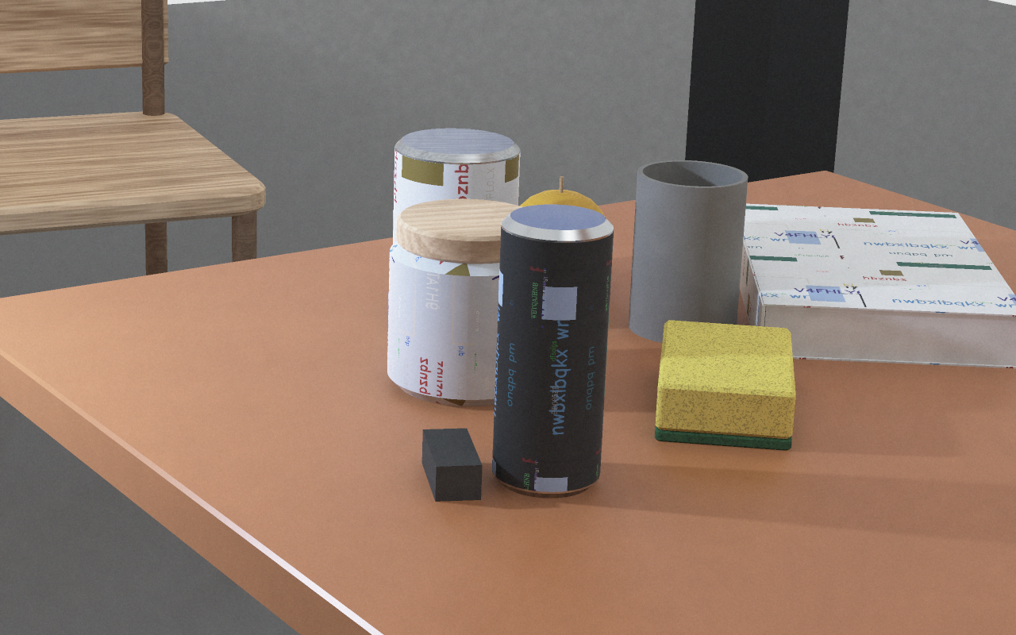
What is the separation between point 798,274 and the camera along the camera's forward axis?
1.232m

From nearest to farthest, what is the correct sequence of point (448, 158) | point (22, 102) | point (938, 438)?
point (938, 438)
point (448, 158)
point (22, 102)

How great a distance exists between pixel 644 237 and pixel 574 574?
1.120ft

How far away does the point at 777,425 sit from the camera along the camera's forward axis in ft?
3.414

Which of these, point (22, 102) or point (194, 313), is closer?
point (194, 313)

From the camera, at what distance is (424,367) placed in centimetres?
108.2

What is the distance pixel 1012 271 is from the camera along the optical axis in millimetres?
1371

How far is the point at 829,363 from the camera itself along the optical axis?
1177 millimetres

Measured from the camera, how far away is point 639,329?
3.972 feet

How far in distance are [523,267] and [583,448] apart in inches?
3.73

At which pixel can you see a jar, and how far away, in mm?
(446, 300), 1065 mm

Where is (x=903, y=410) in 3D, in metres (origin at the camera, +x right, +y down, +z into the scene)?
(0.216, 0.051, 1.108)

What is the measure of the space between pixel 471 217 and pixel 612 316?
0.597 ft

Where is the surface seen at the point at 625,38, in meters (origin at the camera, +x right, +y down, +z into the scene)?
(0.332, -0.792, 5.755)

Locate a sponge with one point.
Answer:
[725, 386]

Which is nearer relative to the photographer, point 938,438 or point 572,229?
point 572,229

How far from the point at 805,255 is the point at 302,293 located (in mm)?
316

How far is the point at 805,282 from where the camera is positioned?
1.215 metres

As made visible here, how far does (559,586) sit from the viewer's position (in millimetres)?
884
